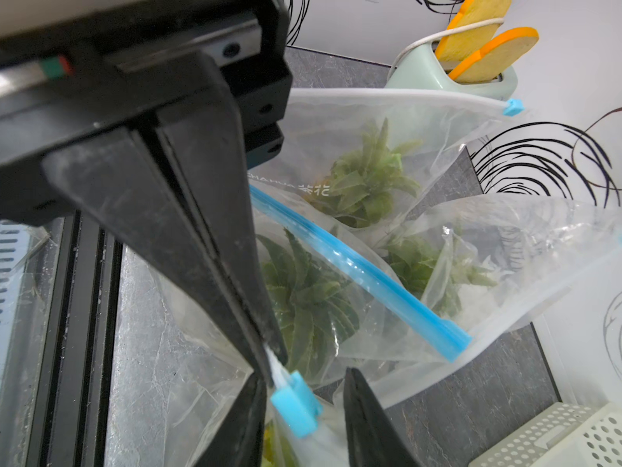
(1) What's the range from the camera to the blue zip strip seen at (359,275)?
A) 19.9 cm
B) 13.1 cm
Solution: B)
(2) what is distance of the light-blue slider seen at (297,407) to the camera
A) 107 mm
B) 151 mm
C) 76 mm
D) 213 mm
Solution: C)
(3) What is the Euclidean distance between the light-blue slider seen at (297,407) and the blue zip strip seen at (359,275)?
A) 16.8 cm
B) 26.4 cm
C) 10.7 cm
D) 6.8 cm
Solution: D)
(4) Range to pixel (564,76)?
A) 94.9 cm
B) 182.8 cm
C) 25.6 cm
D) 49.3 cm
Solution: D)
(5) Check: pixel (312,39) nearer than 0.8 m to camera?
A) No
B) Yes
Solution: B)
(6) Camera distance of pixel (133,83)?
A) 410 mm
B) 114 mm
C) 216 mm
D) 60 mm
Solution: D)
